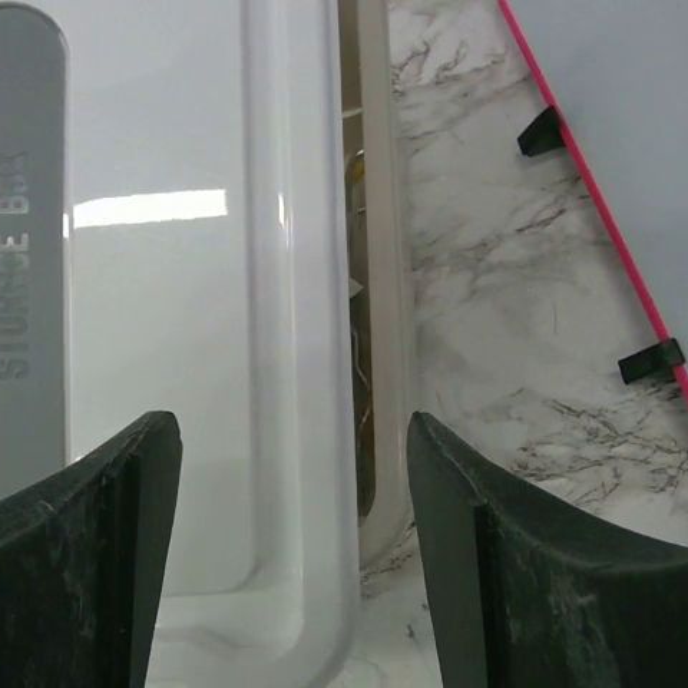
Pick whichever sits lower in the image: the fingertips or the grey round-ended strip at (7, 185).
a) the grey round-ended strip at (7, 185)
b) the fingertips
b

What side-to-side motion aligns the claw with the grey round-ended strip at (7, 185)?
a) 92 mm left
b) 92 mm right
a

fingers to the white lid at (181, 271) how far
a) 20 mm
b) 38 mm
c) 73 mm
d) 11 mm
c

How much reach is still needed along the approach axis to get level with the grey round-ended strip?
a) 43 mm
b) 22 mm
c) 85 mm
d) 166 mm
c

